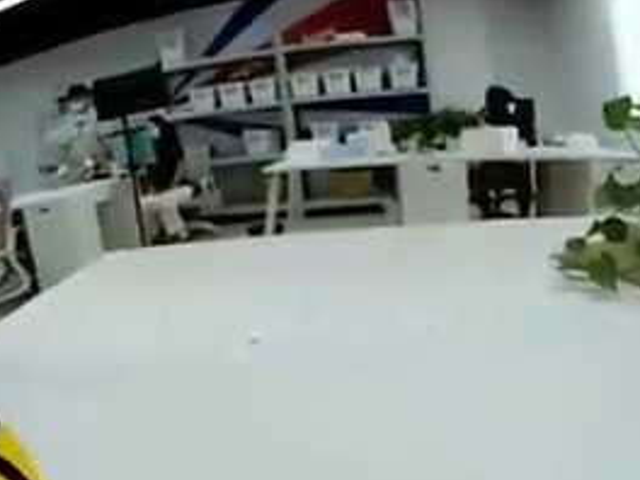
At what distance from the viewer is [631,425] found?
376 mm

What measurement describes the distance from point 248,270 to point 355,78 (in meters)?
4.937

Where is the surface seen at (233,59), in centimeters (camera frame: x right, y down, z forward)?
(-90.9, -209.3, 560.2)

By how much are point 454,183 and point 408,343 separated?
2.647 metres

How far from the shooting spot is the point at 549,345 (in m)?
0.544

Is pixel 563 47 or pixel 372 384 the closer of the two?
pixel 372 384

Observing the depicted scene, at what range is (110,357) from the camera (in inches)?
23.81

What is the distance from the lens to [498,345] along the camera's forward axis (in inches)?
21.93

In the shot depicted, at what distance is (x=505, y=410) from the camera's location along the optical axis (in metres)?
0.430

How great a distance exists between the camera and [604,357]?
19.66 inches

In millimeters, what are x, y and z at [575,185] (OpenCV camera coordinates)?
(1804, -419, 3273)

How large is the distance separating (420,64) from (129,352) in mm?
5380

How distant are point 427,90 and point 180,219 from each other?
2.969 m

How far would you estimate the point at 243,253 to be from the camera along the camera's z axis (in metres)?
1.078

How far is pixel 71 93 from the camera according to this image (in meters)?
5.341

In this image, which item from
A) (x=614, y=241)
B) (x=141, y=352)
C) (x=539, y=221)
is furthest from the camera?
(x=539, y=221)

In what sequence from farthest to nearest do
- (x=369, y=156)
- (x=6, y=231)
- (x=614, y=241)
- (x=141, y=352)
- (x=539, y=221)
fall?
(x=369, y=156)
(x=6, y=231)
(x=539, y=221)
(x=614, y=241)
(x=141, y=352)

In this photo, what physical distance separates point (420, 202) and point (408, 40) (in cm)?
299.8

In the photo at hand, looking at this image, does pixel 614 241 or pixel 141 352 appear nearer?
pixel 141 352

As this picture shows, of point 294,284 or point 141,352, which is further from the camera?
point 294,284

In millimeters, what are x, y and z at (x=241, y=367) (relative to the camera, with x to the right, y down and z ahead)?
(-87, 143, 560)

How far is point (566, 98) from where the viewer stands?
4896 mm

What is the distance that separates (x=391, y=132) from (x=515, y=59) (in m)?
2.718
